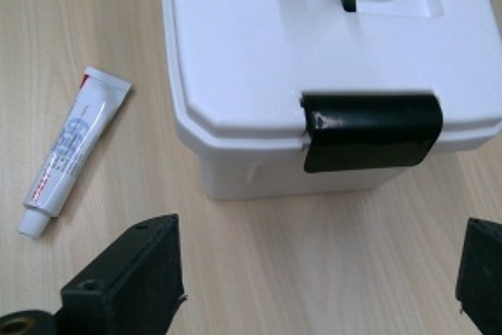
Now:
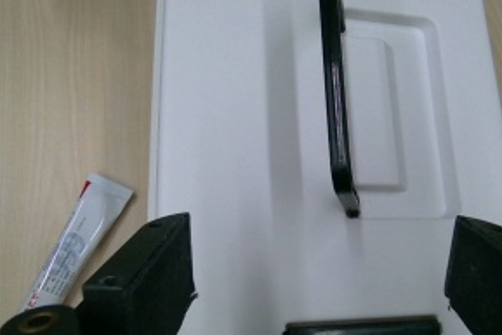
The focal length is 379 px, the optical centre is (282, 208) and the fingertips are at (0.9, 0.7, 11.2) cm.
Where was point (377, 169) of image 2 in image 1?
out of view
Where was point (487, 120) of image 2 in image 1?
out of view
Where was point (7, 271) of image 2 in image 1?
[14, 162]
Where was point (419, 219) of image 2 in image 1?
[412, 18]
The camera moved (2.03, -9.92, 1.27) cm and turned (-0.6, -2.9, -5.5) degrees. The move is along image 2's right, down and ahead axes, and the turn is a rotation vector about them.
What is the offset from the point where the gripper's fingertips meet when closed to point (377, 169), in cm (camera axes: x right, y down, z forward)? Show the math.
Match in image 1: out of view, so can't triangulate
Estimated depth ≈ 18.0 cm
Right of the camera = (x − centre x) × depth ÷ focal length = (377 − 282) × 18.0 ÷ 379 = 4.5 cm
Down from the camera = (y − centre y) × depth ÷ focal length = (169 − 208) × 18.0 ÷ 379 = -1.9 cm
Offset = (right, down, depth) − fingertips = (4.5, -1.9, 18.0) − (0.9, 0.7, 11.2) = (3.6, -2.6, 6.8) cm
Between the fingers? no
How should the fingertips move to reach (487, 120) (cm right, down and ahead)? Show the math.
Match in image 1: out of view, so can't triangulate
Estimated depth ≈ 19.4 cm
Right of the camera = (x − centre x) × depth ÷ focal length = (487 − 282) × 19.4 ÷ 379 = 10.5 cm
Down from the camera = (y − centre y) × depth ÷ focal length = (120 − 208) × 19.4 ÷ 379 = -4.5 cm
Offset = (right, down, depth) − fingertips = (10.5, -4.5, 19.4) − (0.9, 0.7, 11.2) = (9.6, -5.2, 8.2) cm
Between the fingers? no
